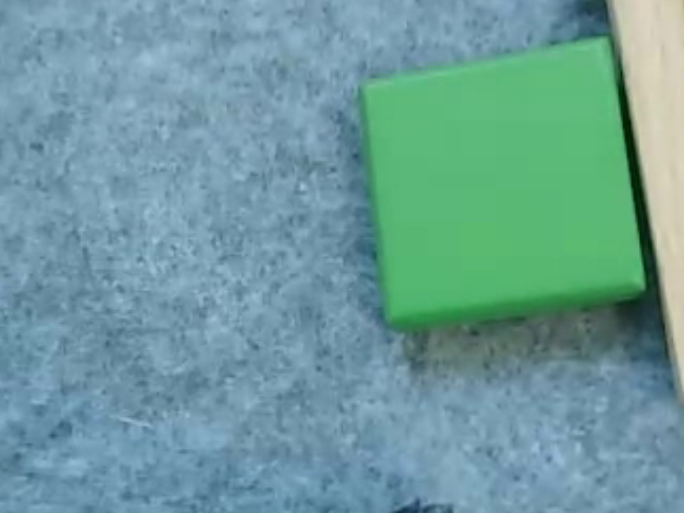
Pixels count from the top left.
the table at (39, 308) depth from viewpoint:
14.0 cm
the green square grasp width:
3.4 cm
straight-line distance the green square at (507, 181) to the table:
7.1 cm
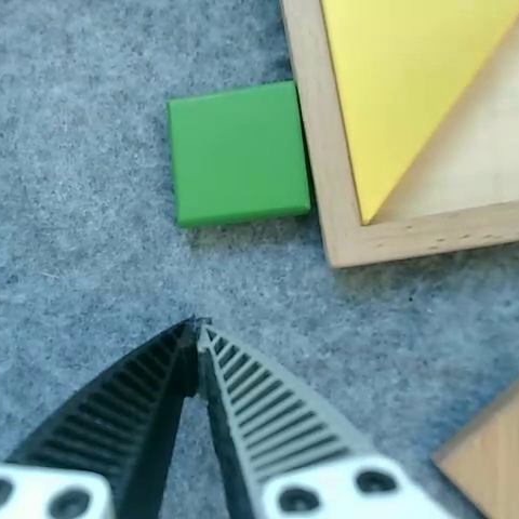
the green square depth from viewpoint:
12.3 cm
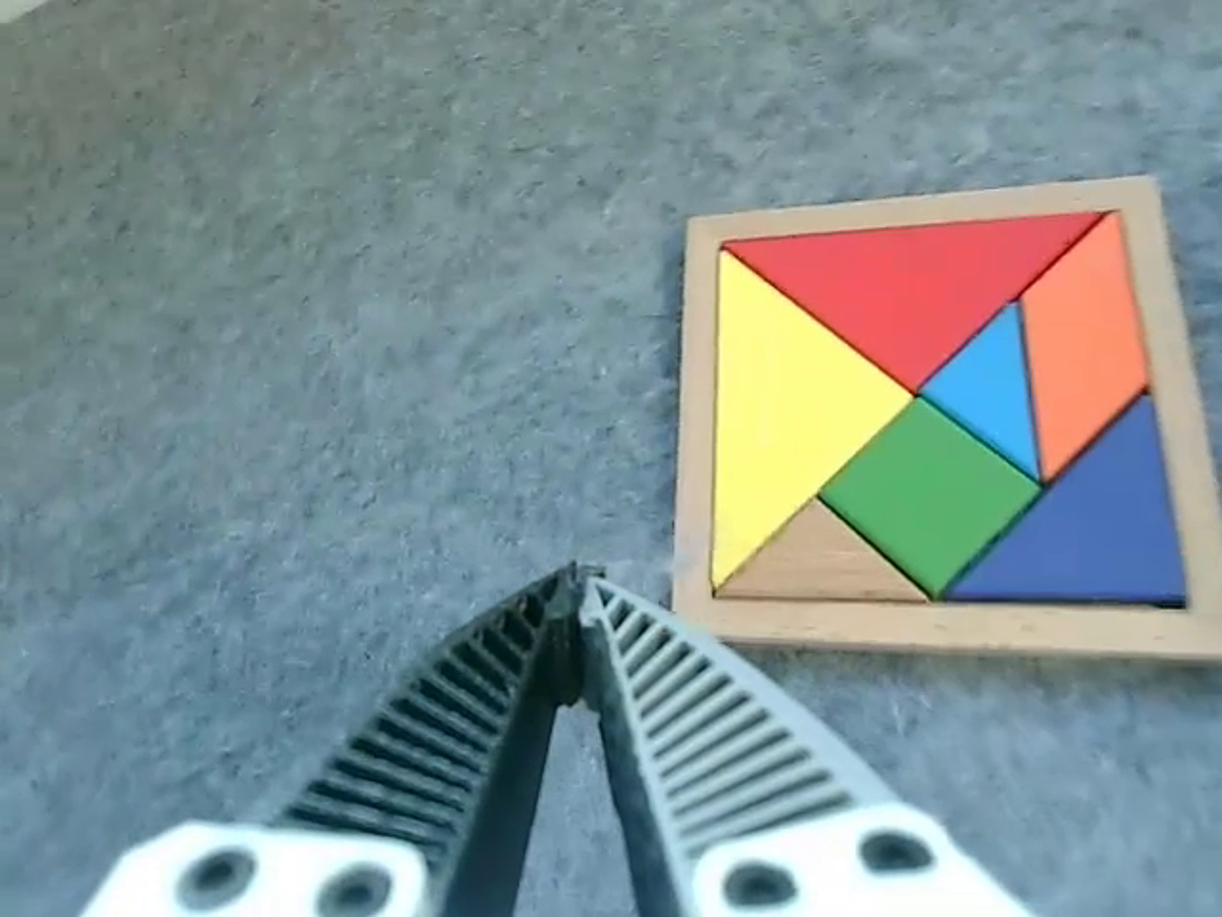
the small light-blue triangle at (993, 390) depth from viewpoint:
20.4 cm
